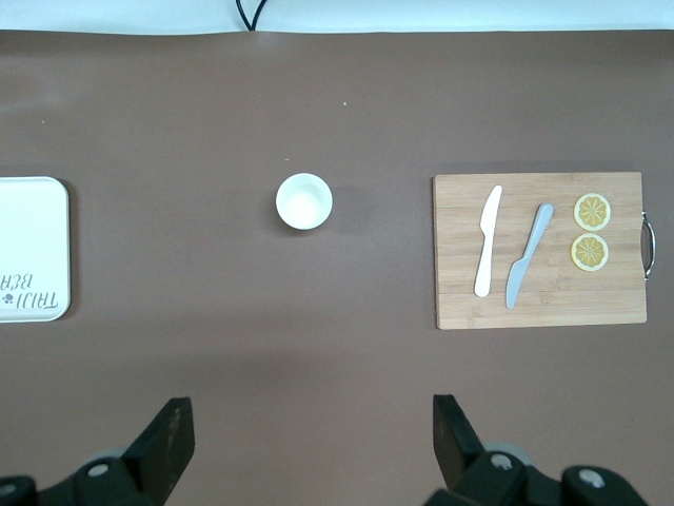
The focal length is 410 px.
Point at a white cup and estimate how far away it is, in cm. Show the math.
Pixel: (302, 195)
Edges: (276, 201), (332, 201)
Size in the image = 332 - 276 = 56 px
Physical size: about 7.7 cm
Depth = focal length * physical size / size in the image = 410 * 7.7 / 56 = 56.4 cm
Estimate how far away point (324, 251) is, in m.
0.634
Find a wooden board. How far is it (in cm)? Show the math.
Pixel: (560, 294)
Edges: (435, 252), (639, 246)
Size in the image = sqrt((639 - 435)^2 + (252 - 246)^2) = 204 px
Physical size: about 32.5 cm
Depth = focal length * physical size / size in the image = 410 * 32.5 / 204 = 65.3 cm
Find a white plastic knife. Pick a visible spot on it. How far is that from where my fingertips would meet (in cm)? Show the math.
Where the fingertips would meet: pixel (312, 403), depth: about 16.4 cm
White plastic knife: pixel (488, 224), depth: about 62.6 cm
Ahead = object depth - fingertip depth = 62.6 - 16.4 = 46.2 cm
Right of the fingertips: about 24.0 cm
Down from the fingertips: about -10.7 cm
Straight-line distance = sqrt(ahead^2 + right^2 + down^2) = sqrt(46.2^2 + 24.0^2 + (-10.7)^2) = 53.2 cm
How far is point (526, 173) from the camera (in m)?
0.633
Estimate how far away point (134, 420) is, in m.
0.620
